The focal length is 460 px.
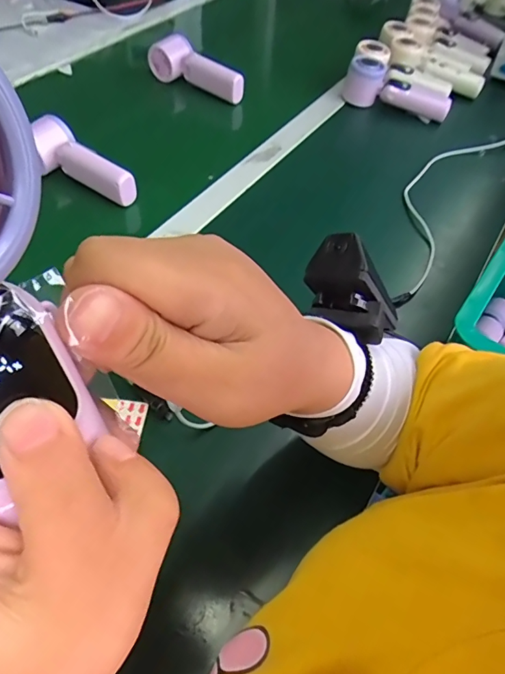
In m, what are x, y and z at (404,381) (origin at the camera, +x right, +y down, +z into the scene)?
(0.095, 0.028, 0.286)

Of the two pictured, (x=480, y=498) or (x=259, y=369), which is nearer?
(x=259, y=369)

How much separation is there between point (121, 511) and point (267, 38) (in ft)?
5.18

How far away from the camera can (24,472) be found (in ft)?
0.34

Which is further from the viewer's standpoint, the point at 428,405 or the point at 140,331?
the point at 428,405

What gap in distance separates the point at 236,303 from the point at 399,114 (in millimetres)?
747

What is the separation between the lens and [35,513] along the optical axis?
0.10 m

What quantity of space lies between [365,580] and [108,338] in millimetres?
181

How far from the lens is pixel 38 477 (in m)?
0.10

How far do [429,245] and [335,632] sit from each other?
448 mm

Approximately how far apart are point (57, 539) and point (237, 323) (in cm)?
7.4

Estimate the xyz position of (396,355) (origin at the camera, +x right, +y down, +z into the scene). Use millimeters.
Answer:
(94, 12, 300)

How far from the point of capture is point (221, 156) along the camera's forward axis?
0.86m

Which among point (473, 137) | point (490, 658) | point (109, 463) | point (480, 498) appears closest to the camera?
point (109, 463)

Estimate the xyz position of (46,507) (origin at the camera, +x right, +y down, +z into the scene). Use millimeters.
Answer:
(-46, 38, 103)

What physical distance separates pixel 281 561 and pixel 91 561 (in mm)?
386

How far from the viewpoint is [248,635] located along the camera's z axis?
253 mm

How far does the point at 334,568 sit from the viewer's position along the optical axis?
0.808ft

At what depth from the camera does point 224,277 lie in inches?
5.52

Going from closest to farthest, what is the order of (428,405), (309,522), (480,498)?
(480,498)
(428,405)
(309,522)

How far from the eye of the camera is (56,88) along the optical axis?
0.79 meters

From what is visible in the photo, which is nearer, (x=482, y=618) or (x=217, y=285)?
(x=217, y=285)

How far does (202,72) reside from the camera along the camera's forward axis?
2.415 ft
